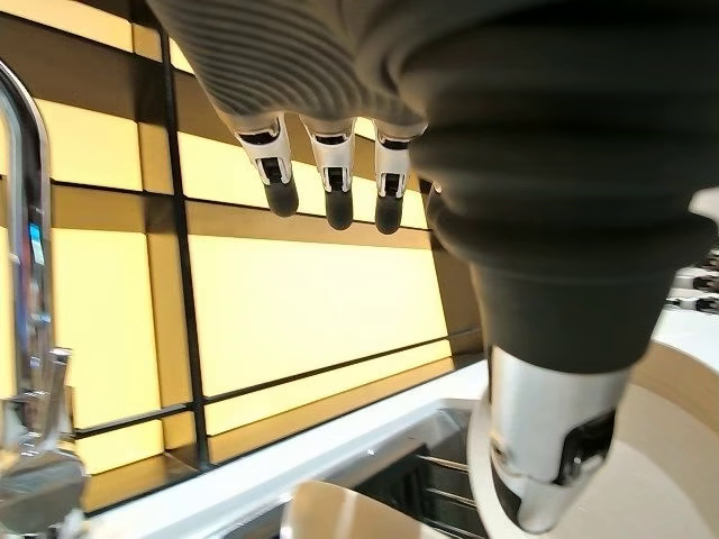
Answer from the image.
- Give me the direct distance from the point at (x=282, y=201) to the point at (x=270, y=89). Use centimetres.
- 10 centimetres.
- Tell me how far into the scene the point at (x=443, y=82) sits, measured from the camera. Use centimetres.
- 5 centimetres.
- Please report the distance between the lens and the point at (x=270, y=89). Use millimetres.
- 76 millimetres.
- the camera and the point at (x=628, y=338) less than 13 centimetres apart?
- Yes.
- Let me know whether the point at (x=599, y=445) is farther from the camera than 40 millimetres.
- Yes.
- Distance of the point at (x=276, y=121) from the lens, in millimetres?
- 115 millimetres.
